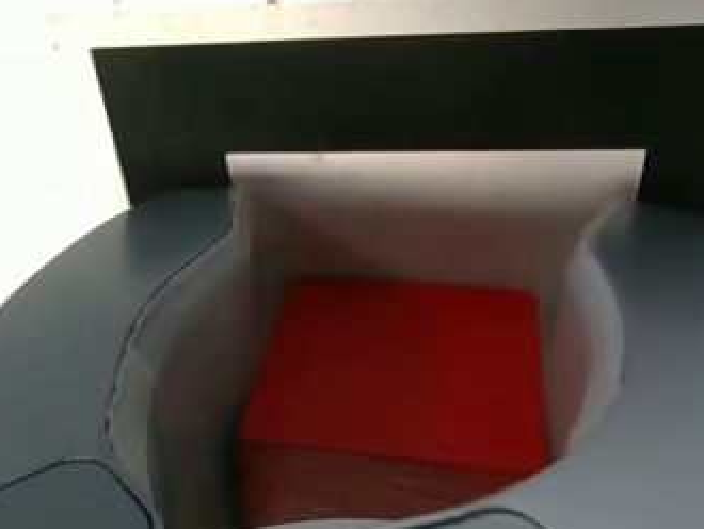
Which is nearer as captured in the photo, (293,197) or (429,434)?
(429,434)

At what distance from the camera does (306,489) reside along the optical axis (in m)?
0.118

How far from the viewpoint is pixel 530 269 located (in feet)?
0.456

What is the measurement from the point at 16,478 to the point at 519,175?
0.085 m

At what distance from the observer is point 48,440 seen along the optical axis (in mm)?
76

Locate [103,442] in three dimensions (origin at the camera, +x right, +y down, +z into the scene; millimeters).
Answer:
(-23, 17, 76)

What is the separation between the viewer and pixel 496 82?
119mm

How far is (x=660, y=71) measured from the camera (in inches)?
4.58

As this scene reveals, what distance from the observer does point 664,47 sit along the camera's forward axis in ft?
0.375

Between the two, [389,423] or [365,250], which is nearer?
[389,423]

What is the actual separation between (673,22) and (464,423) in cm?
5.9

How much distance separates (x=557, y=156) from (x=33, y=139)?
0.082m

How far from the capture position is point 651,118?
0.121m

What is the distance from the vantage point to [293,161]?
0.130 meters

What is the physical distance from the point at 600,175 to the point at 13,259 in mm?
101

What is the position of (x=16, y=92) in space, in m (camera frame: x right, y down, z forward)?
(-0.053, -0.027, 0.126)

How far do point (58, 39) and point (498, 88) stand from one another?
2.53 inches

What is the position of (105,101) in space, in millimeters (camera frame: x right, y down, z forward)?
(-38, -25, 126)

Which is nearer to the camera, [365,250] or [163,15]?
[163,15]

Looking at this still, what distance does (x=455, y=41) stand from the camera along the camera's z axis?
4.56 inches

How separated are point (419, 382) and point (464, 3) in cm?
5.3
